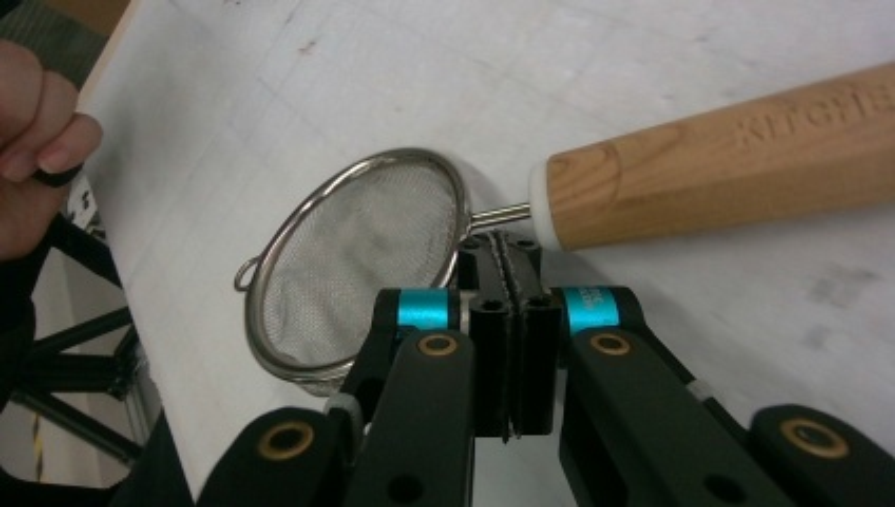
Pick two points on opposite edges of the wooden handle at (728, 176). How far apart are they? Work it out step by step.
Actual size ≈ 2.1 cm
Endpoints: (717, 110), (737, 222)
Size in the image = √((737 − 717)² + (222 − 110)²) = 114 px
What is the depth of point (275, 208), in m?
0.171
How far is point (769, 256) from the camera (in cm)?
8.4
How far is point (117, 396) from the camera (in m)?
1.403
